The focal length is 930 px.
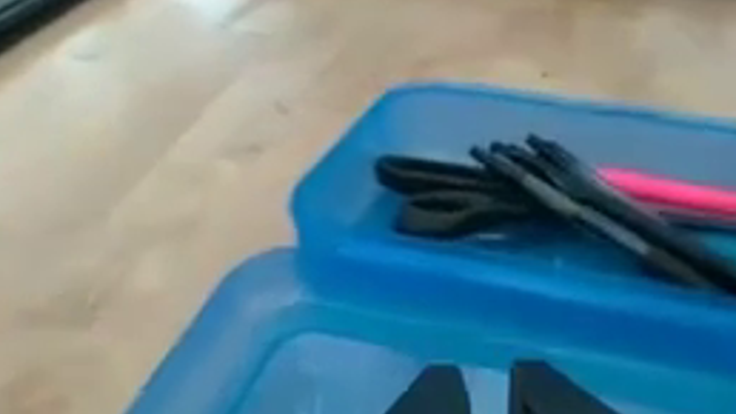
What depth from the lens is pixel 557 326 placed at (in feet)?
1.00

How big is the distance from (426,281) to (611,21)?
369 millimetres

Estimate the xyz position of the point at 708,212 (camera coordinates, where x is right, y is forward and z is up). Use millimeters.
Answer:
(144, 387, -3)

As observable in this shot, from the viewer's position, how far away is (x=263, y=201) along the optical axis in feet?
1.38

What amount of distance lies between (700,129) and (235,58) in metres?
0.29

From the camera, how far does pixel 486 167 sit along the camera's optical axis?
39.7 centimetres

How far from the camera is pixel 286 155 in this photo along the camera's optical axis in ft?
1.51

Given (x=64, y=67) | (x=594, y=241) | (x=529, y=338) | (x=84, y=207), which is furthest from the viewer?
(x=64, y=67)

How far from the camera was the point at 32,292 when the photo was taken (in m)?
0.36

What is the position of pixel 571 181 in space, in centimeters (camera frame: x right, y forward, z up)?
(8.6, 38.7, 1.1)

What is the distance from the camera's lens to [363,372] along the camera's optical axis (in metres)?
0.31

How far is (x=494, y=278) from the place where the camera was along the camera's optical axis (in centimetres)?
30.5

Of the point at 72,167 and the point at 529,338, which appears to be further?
the point at 72,167

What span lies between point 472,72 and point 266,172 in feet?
0.53

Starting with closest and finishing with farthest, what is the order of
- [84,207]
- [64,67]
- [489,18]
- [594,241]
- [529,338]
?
1. [529,338]
2. [594,241]
3. [84,207]
4. [64,67]
5. [489,18]

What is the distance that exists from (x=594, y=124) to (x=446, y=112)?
6.7cm

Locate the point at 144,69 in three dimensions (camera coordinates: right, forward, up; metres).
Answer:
(-0.133, 0.556, 0.081)

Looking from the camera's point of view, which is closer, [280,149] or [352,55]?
[280,149]

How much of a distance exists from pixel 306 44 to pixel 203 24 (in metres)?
0.08

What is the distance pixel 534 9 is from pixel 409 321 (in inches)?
14.72

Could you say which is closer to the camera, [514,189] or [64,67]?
[514,189]

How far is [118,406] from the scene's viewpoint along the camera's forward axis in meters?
0.31

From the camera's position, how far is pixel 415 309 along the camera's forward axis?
0.32m
